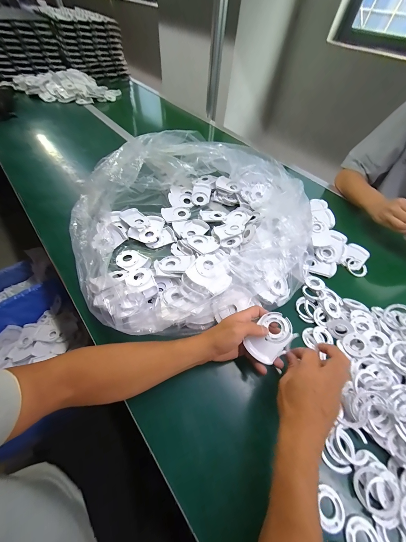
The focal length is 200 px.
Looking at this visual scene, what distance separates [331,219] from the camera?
526 mm

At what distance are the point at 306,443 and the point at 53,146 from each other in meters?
1.29

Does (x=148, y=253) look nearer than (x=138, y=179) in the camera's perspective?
Yes

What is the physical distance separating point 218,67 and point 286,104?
1.13m

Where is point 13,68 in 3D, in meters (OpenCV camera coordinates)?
(-1.110, -1.185, 1.147)

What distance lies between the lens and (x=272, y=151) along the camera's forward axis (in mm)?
2011

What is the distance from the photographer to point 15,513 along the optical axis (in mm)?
203

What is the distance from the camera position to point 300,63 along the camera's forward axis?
4.529 feet

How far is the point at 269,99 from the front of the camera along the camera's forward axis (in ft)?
5.46

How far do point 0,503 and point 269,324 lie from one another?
1.249 feet

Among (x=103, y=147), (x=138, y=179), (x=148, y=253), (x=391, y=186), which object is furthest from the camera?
(x=103, y=147)

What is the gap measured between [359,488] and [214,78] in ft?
4.45

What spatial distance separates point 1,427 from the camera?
0.20 meters

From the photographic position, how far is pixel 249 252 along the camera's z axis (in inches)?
18.75

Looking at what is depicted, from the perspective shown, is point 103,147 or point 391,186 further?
point 103,147

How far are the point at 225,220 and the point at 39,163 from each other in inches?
29.07

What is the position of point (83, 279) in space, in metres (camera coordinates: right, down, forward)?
(-0.245, 0.017, 0.402)

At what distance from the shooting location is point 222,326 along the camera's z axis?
0.33m

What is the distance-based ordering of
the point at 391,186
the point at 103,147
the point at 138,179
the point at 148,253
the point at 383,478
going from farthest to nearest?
the point at 103,147 > the point at 391,186 > the point at 138,179 > the point at 148,253 > the point at 383,478

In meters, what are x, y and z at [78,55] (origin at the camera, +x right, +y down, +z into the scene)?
(-0.809, -1.400, 1.273)

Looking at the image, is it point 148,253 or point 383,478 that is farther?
point 148,253

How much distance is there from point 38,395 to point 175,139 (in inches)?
28.06

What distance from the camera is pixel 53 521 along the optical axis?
227 millimetres
